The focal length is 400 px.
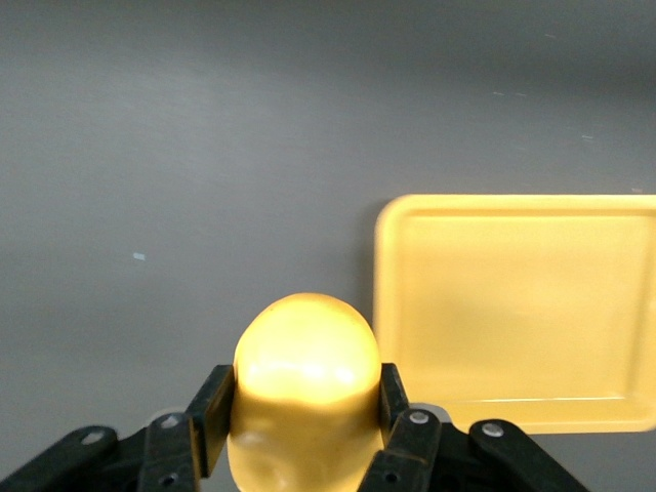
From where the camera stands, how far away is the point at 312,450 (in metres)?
0.138

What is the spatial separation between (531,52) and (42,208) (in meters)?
0.521

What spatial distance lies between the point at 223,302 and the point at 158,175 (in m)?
0.149

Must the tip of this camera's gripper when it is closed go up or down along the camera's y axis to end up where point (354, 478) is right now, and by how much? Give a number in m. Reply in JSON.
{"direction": "down", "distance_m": 0.021}

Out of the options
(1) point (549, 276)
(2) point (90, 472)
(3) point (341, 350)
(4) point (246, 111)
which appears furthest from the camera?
(1) point (549, 276)

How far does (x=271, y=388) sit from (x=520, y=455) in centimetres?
7.9

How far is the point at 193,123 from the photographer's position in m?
0.396

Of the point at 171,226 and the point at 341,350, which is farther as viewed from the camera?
the point at 171,226

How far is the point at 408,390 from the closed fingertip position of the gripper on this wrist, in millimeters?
313

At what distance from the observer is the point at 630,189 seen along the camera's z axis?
0.419 meters

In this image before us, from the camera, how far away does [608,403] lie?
451mm

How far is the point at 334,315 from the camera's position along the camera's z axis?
15.2 centimetres

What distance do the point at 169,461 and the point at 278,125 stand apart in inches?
13.89

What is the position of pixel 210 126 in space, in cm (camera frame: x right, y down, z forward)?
(-12.1, -12.4, 39.7)

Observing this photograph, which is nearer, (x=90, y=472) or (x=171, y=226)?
(x=90, y=472)

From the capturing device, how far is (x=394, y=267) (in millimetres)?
401

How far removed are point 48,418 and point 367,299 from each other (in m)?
0.388

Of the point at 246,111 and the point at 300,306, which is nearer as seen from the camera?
the point at 300,306

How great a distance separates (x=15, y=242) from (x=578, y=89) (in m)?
0.602

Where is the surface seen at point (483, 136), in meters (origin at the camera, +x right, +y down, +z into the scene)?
(0.156, -0.116, 0.405)

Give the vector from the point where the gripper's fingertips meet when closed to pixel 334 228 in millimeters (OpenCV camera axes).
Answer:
(14, -86, 254)

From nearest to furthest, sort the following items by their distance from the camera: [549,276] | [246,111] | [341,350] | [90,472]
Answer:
[90,472], [341,350], [246,111], [549,276]

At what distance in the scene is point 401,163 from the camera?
408 mm

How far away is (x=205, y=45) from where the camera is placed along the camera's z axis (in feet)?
1.257

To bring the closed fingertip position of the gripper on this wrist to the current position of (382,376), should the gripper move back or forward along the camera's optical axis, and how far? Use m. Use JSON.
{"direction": "back", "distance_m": 0.019}

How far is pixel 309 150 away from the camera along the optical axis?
15.88 inches

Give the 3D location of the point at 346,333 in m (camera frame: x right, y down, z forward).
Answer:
(0.006, 0.031, 0.148)
